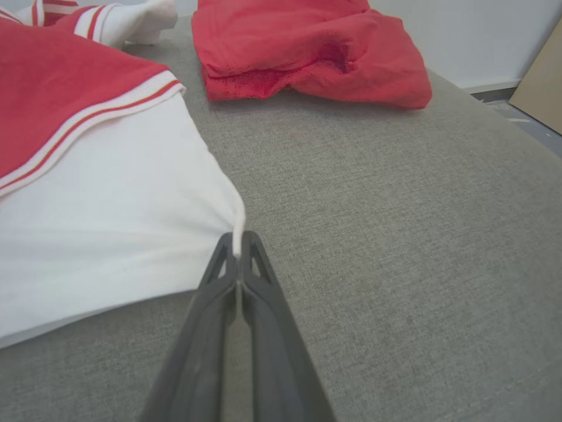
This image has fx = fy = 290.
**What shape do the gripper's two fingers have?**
They are long and narrow, tapering towards their tips.

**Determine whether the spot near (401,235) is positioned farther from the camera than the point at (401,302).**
yep

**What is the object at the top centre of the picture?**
A folded red cloth

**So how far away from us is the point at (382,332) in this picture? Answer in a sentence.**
The depth is 11.7 centimeters.

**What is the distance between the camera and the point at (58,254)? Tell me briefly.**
11.2 centimeters.

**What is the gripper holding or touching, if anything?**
The corner of a white cloth

